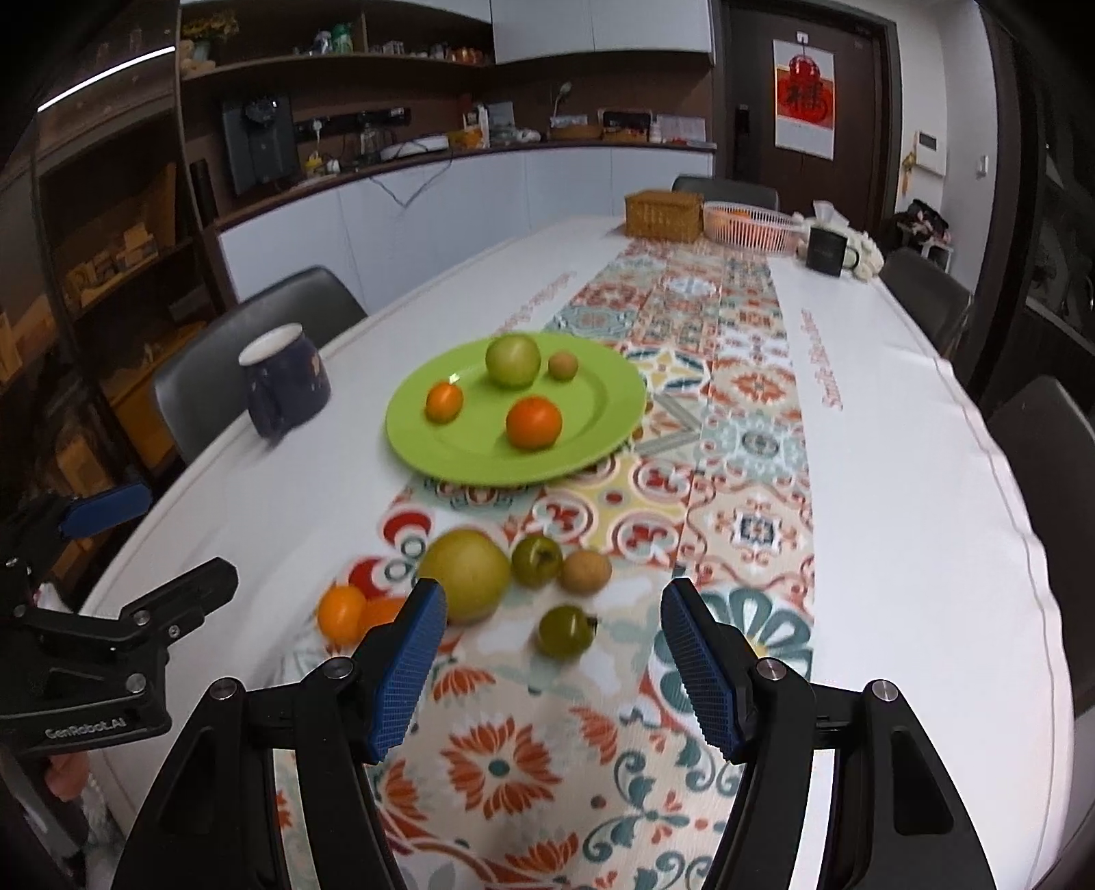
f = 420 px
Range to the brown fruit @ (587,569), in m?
0.219 metres
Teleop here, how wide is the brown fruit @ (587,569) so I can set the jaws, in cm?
2.6 centimetres
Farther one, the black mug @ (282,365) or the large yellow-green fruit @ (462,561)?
the black mug
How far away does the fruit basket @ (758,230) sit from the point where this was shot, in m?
0.718 metres
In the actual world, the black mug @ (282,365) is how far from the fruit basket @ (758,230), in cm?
89.7 centimetres
